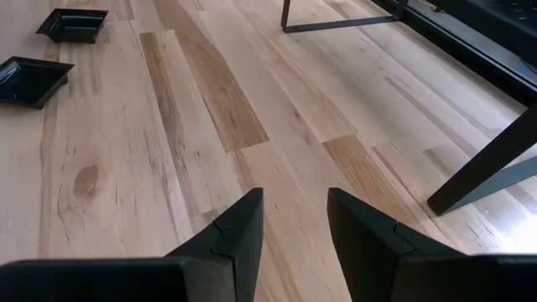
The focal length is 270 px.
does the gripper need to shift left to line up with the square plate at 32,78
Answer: yes
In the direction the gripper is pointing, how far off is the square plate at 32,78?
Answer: 0.181 metres
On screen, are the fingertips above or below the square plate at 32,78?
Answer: below
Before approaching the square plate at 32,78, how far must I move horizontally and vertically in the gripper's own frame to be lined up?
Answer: 0.254 metres left, 0.032 metres up
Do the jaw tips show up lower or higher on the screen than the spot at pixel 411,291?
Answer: higher
